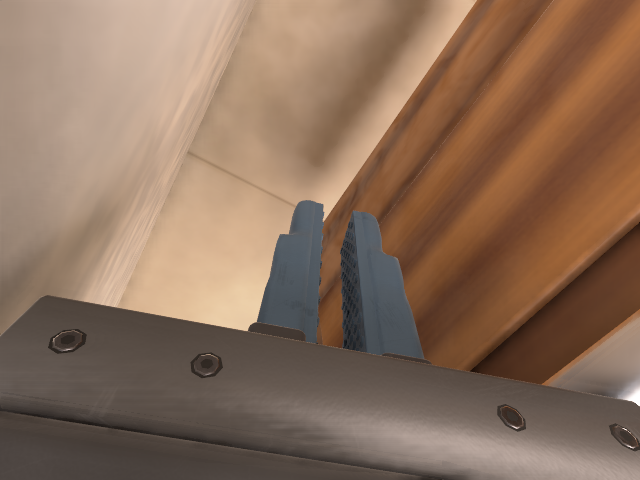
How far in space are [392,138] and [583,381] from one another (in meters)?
0.240

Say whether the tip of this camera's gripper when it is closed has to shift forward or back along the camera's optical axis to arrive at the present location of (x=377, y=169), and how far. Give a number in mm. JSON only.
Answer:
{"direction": "forward", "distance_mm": 142}

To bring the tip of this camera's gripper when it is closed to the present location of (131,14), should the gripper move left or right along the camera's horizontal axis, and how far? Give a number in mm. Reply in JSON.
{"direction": "left", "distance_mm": 41}

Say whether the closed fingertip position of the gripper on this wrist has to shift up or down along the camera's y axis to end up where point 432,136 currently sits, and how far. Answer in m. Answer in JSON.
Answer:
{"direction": "up", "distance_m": 0.062}

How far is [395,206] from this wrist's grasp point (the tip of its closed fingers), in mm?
93

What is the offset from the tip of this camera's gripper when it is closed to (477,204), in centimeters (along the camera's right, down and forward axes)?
(6.6, -1.1, 1.7)

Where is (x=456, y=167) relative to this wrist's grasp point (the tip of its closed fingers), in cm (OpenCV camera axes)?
(6.6, -3.3, 4.3)

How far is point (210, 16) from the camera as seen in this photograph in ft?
0.513

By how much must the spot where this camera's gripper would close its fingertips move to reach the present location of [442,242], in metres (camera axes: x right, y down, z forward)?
(0.054, 0.006, 0.027)

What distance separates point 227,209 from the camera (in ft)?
1.758

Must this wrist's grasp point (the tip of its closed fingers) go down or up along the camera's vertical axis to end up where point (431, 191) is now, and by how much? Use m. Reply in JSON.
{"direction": "up", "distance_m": 0.022}

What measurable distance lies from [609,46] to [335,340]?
7.47 inches

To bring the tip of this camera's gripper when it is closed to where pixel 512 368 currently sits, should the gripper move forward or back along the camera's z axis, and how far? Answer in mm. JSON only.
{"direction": "back", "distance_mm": 25}

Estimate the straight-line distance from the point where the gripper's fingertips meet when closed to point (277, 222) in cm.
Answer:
40.8

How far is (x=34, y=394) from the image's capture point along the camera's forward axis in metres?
0.048

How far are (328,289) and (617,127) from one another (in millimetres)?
196

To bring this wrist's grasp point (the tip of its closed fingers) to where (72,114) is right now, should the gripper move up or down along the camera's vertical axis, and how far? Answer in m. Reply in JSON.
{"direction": "up", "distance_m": 0.017}

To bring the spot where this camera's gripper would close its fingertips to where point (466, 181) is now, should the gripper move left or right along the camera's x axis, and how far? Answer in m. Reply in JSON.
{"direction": "right", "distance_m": 0.067}

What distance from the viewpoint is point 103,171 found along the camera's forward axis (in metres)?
0.105

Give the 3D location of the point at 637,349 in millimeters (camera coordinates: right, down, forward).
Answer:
(65, 22, 76)
